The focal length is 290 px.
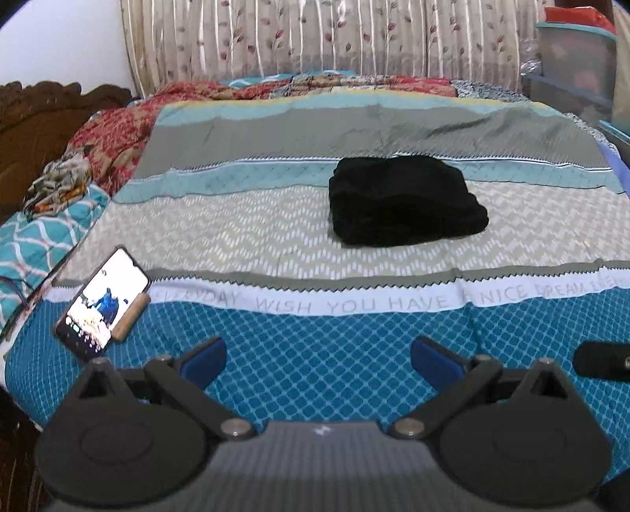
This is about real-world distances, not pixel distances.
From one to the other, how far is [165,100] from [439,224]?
1072 mm

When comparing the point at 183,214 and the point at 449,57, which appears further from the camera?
the point at 449,57

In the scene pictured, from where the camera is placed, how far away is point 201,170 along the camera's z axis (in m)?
0.627

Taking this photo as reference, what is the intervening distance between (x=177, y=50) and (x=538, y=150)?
1.581m

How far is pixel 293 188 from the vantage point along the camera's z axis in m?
0.561

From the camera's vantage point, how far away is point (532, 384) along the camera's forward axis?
0.067m

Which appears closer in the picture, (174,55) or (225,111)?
(225,111)

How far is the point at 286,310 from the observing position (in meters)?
0.326

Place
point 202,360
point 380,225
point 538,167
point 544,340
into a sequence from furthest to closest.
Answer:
point 538,167 → point 380,225 → point 544,340 → point 202,360

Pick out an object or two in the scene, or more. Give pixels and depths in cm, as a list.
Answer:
- lit phone (103, 299): 30.4 cm
- black pants (406, 201): 37.6 cm

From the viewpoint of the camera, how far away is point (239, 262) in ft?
1.290

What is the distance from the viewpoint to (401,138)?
24.15 inches

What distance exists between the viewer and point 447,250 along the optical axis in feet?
1.230

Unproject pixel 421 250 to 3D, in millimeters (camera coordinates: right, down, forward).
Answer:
(134, -28, 386)

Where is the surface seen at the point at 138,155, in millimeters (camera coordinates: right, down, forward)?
(-559, -346, 703)

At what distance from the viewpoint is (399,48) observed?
102.3 centimetres

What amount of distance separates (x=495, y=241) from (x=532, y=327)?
15.9 centimetres

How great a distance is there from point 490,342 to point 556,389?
0.718 feet
